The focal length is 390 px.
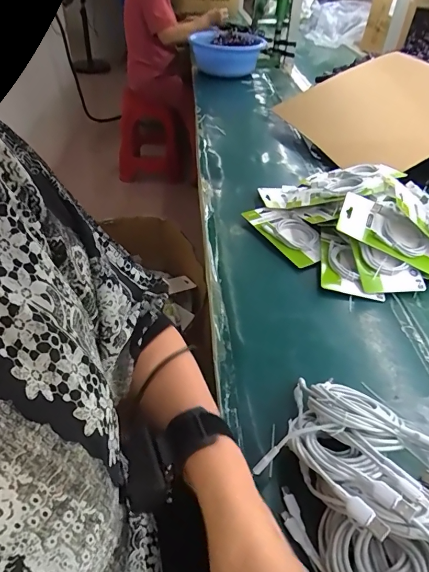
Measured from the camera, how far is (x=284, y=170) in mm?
970

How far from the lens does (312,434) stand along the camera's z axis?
1.233ft

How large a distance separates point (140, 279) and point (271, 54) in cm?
177.9

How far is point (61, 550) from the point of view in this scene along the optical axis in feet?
0.716

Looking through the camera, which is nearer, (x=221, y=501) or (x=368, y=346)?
(x=221, y=501)

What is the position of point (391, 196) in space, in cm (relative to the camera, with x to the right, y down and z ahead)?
(31.6, -16.1, 69.9)

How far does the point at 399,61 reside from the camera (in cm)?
118.5

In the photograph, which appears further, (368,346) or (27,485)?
(368,346)

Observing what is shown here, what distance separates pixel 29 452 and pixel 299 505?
0.277 metres

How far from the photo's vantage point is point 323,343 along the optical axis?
0.548 meters

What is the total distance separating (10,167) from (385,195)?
0.637 meters

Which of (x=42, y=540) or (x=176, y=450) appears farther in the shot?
(x=176, y=450)

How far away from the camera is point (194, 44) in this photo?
1.572 metres

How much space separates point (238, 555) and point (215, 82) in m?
1.626

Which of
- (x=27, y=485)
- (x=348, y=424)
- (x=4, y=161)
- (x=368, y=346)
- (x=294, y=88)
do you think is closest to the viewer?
(x=27, y=485)

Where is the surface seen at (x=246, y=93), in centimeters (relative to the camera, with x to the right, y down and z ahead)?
(11.8, -71.7, 145.7)

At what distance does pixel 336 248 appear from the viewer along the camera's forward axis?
66.6 cm

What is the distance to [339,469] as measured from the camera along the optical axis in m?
0.337

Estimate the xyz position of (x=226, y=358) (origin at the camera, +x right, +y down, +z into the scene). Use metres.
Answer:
(0.016, 0.096, 0.516)

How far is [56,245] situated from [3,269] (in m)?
0.055

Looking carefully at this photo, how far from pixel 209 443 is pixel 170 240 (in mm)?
895

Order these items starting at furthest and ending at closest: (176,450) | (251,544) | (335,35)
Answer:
(335,35) > (176,450) > (251,544)

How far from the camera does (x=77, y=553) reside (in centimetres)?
22.2
